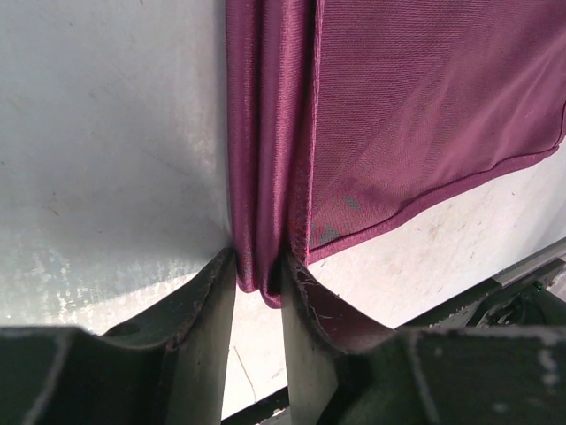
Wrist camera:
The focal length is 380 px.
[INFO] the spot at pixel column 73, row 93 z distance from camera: 8.7 cm
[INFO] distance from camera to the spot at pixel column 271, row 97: 11.4 cm
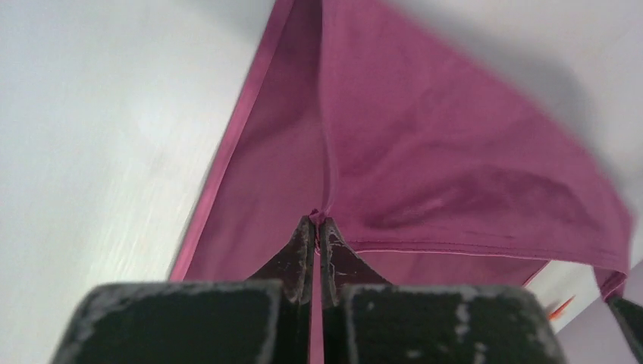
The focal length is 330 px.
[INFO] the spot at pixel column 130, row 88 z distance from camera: 15.2 cm
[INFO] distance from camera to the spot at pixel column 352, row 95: 19.5 cm
